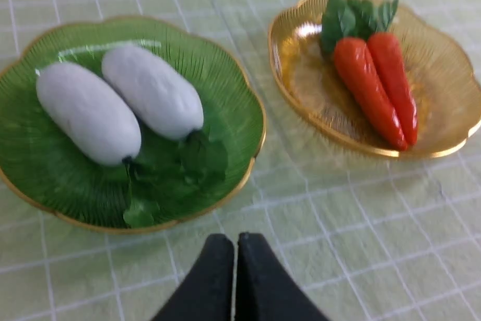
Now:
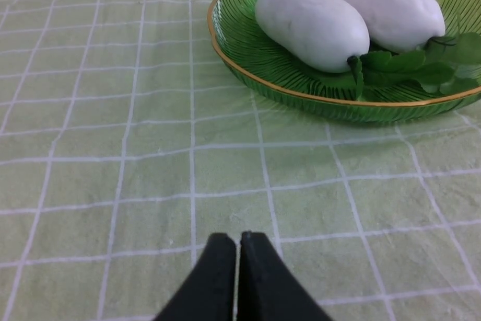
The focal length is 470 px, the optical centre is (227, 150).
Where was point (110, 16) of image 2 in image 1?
out of view
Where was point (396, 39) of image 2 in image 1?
[163, 132]
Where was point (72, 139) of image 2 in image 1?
out of view
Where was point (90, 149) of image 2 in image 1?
out of view
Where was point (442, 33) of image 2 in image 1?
[200, 125]
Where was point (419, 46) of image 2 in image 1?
[181, 140]
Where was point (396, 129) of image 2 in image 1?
[162, 227]
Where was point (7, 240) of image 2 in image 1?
out of view
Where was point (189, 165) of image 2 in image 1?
out of view
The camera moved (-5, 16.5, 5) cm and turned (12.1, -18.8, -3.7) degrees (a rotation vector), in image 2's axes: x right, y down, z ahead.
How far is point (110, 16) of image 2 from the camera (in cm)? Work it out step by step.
Same point in image 1: out of view, so can't triangulate
Depth ≈ 48.8 cm
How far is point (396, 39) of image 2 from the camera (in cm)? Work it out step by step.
Same point in image 1: (163, 132)
Lens distortion: small
Corrected for the turn = (163, 132) rotated by (-12.1, 18.8, 3.7) degrees = (317, 234)
Shift in y = 234 - 39 = 195 px
Pixels from centre = 234 - 150 = 84 px
Depth = (focal length × move down - pixels from centre × move ahead) / shift = (470 × 16.5 - 84 × 5) / 195 = (7755 - 420) / 195 = 7335 / 195 = 37.6 cm
